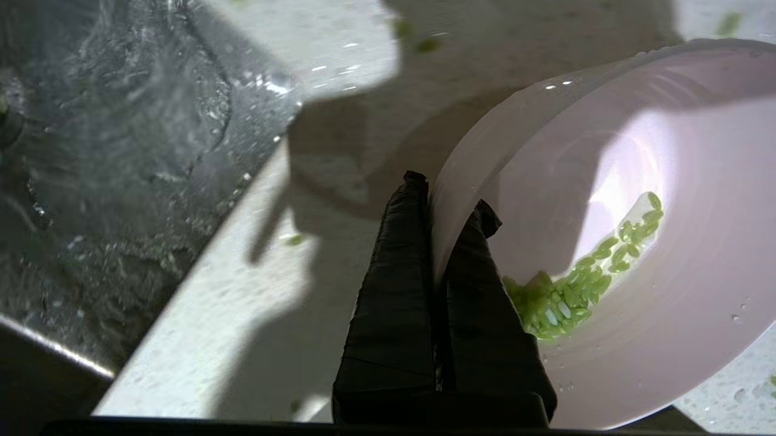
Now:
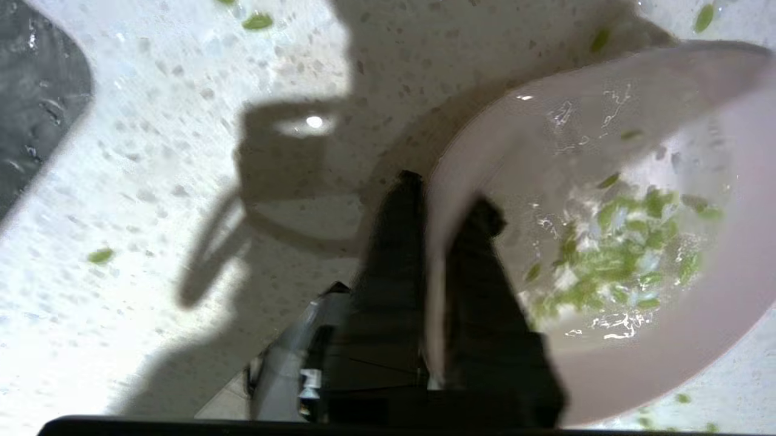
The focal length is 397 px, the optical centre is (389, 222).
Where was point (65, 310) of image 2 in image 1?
[261, 289]
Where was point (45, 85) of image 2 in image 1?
[265, 113]
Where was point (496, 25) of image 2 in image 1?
[629, 32]
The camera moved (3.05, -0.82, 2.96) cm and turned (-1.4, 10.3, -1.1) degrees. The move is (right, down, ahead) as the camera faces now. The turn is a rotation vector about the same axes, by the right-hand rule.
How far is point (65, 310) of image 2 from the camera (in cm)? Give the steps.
Match in image 1: (261, 289)
Lens distortion: small
Corrected for the turn = (261, 289) rotated by (1.4, -10.3, 1.1) degrees = (176, 281)
Shift in x = 176 - 65 = 111 px
Pixels from centre = 176 - 389 = -213 px
Depth = (focal length × move right - pixels from centre × move ahead) / shift = (397 × 3.05 - (-213) × 2.96) / 111 = (1210.85 - (-630.48)) / 111 = 1841.33 / 111 = 16.6 cm
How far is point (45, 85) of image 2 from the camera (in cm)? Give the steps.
Match in image 1: (265, 113)
Lens distortion: small
Corrected for the turn = (265, 113) rotated by (1.4, -10.3, 1.1) degrees = (182, 90)
Shift in x = 182 - 45 = 137 px
Pixels from centre = 182 - 389 = -207 px
Depth = (focal length × move right - pixels from centre × move ahead) / shift = (397 × 3.05 - (-207) × 2.96) / 137 = (1210.85 - (-612.72)) / 137 = 1823.57 / 137 = 13.3 cm
